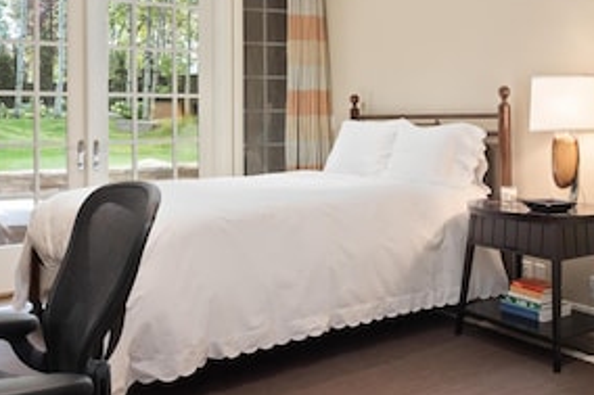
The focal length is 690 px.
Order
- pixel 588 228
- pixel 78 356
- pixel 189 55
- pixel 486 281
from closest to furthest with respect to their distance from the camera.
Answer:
1. pixel 78 356
2. pixel 588 228
3. pixel 486 281
4. pixel 189 55

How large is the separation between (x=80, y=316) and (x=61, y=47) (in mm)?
3535

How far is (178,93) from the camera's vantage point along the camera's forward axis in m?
5.30

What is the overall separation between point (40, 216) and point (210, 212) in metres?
1.01

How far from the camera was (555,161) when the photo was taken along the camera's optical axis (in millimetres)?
3289

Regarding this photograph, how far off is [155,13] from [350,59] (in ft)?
4.71

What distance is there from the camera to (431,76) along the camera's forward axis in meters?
4.40

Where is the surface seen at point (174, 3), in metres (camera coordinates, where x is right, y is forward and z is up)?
(-0.87, 5.21, 1.44)

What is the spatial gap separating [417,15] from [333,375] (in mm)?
2504

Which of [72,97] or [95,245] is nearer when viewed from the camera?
[95,245]

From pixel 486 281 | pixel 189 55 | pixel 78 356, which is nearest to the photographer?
pixel 78 356

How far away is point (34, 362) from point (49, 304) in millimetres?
147

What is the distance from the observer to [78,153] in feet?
16.2

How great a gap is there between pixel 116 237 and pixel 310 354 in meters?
1.89

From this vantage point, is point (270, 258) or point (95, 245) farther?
point (270, 258)

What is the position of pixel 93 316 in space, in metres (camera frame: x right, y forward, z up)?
(-0.40, 1.59, -0.24)

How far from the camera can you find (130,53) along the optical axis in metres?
5.06

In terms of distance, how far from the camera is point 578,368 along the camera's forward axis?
9.69 feet

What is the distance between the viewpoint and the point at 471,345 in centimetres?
333

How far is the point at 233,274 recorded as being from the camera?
2.98 m

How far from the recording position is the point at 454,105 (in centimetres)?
422

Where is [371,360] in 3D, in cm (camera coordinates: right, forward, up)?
(36, 325, -74)

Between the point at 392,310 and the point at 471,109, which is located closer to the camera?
the point at 392,310
